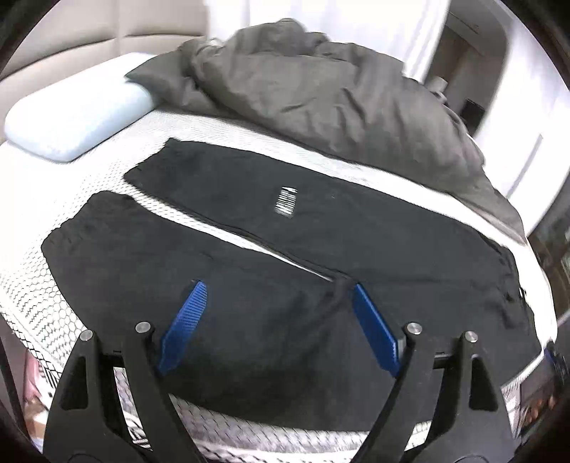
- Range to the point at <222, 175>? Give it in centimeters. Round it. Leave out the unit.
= 35
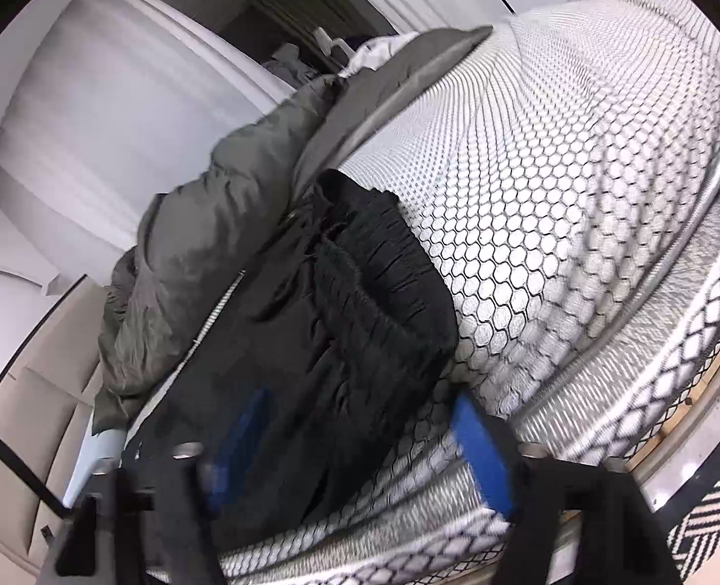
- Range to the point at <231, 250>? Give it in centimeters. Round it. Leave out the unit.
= 68
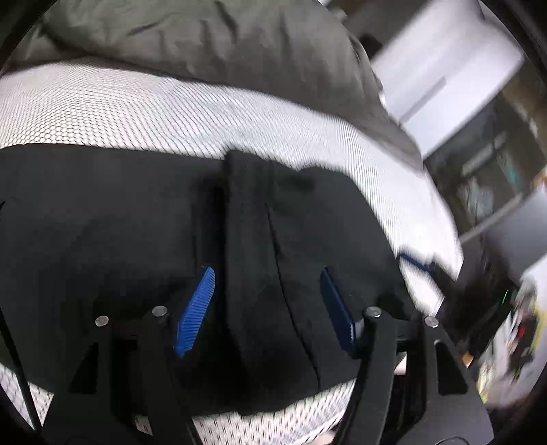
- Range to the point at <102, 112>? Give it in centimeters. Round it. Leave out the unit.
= 19
